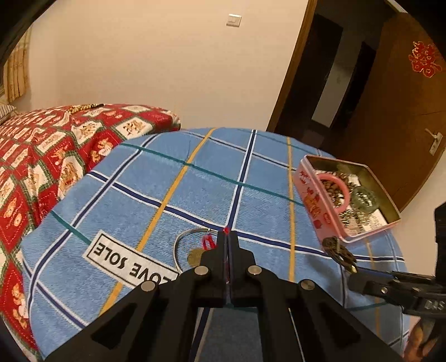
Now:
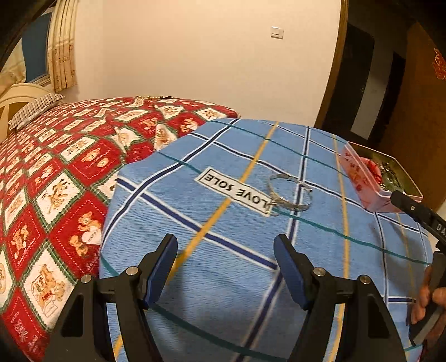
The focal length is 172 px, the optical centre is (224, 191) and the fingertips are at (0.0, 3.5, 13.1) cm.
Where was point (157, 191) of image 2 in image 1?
[47, 280]
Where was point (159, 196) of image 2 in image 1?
[49, 288]
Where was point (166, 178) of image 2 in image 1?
[54, 258]
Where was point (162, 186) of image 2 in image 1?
[50, 272]
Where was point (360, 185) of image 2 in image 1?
[319, 221]
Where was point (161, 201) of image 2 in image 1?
[52, 294]
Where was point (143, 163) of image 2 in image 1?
[35, 236]
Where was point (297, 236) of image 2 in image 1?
[208, 332]
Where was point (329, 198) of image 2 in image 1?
[269, 253]
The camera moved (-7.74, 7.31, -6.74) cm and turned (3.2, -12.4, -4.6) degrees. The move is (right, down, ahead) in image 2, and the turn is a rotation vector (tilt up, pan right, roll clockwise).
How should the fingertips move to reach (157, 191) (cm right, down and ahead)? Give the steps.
In image 1: (47, 280)
Lens distortion: too large to triangulate
Estimated depth ≈ 17.1 cm
Right of the camera ≈ -7.1 cm
Down from the camera ≈ -0.1 cm
Offset = (right, down, depth) − fingertips = (-7.1, -0.1, 17.1) − (0.0, 3.5, 13.1) = (-7.1, -3.6, 4.0) cm
Between the fingers? no
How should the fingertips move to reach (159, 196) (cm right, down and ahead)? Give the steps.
In image 1: (49, 288)
Lens distortion: too large to triangulate
Estimated depth ≈ 16.7 cm
Right of the camera ≈ -6.7 cm
Down from the camera ≈ 0.5 cm
Offset = (right, down, depth) − fingertips = (-6.7, 0.5, 16.7) − (0.0, 3.5, 13.1) = (-6.7, -3.0, 3.6) cm
Between the fingers? no
